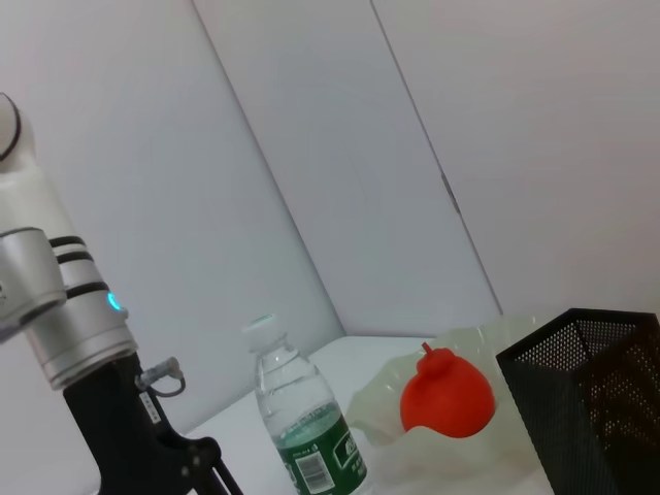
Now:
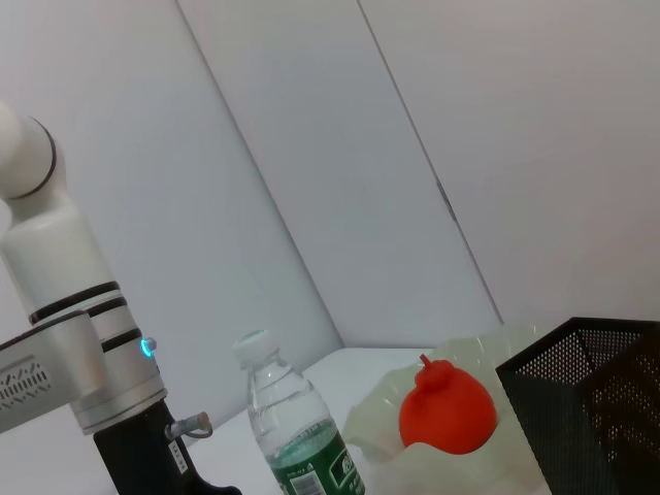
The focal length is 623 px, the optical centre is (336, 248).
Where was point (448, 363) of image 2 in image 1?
[448, 351]
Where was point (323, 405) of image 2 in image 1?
[328, 389]
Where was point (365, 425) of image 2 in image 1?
[368, 409]
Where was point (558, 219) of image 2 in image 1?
[559, 212]
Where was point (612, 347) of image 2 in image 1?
[607, 337]
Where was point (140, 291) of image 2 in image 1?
[148, 276]
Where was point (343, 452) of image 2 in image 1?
[347, 434]
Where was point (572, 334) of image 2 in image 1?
[570, 325]
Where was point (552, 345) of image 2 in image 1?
[550, 335]
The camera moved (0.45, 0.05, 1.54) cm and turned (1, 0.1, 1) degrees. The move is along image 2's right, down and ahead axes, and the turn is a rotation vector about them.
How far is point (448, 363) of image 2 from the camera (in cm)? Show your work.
Match in image 1: (448, 351)
Lens distortion: small
With the camera's turn undone = (448, 351) rotated by (-1, -0.1, -1) degrees = (449, 360)
Disparity in y = 360 - 363 = -3 px, too small to triangulate
Depth by eye ≈ 55.5 cm
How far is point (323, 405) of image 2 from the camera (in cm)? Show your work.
Match in image 1: (328, 389)
Lens distortion: small
With the camera's turn undone = (328, 389) rotated by (-1, -0.1, -1) degrees = (329, 401)
Disparity in x = 329 - 323 = 6 px, too small to triangulate
Depth by eye ≈ 48.8 cm
